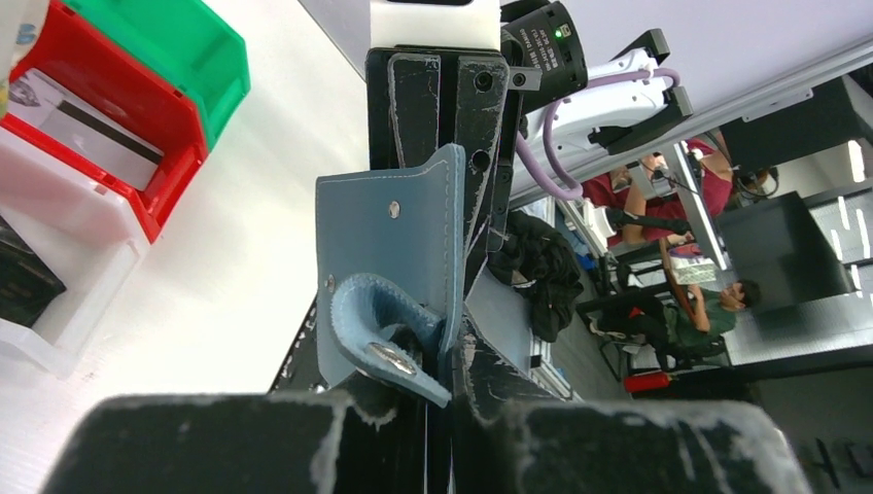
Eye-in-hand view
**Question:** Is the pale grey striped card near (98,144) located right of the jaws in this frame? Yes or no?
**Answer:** no

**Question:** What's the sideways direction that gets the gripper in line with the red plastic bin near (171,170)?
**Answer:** left

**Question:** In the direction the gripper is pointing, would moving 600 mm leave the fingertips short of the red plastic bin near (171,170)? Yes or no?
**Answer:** no

